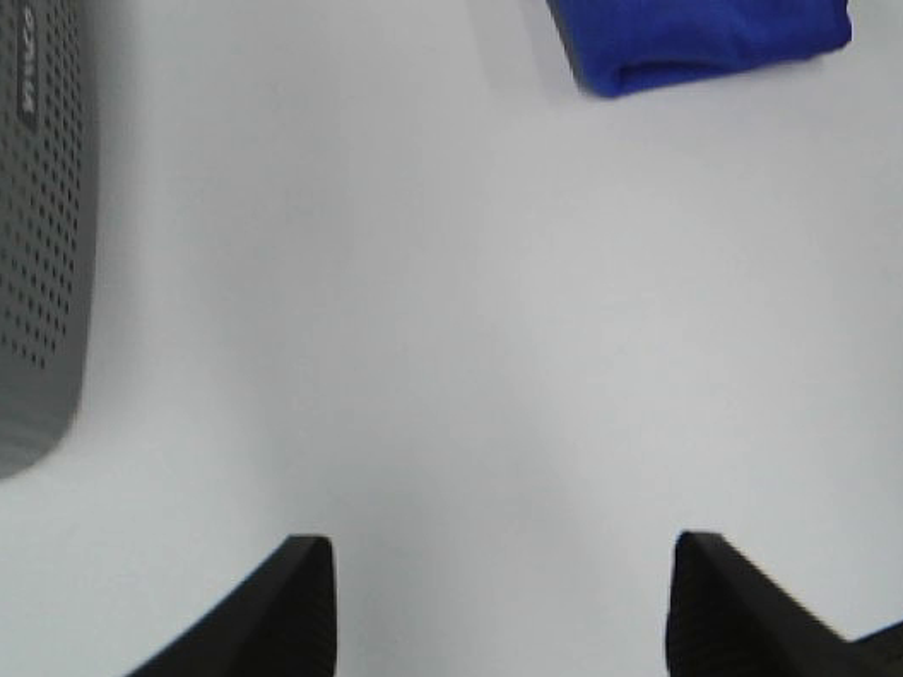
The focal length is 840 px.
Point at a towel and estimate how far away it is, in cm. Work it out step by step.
Pixel: (628, 47)
Edge pixels: (568, 48), (837, 48)
Apparent span = 837 - 568 = 269 px
True span ≈ 15.9 cm
Depth = focal length · true span / apparent span = 840 · 15.9 / 269 = 49.7 cm
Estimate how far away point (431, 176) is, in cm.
46.1
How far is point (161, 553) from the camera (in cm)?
39.7
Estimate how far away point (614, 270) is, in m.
0.466
